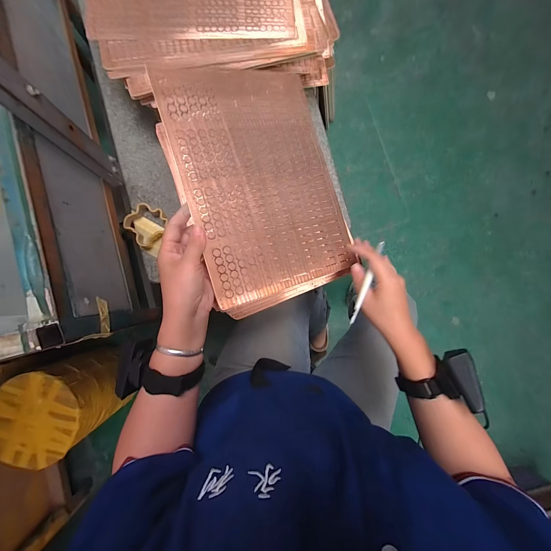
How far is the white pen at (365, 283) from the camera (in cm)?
37.9
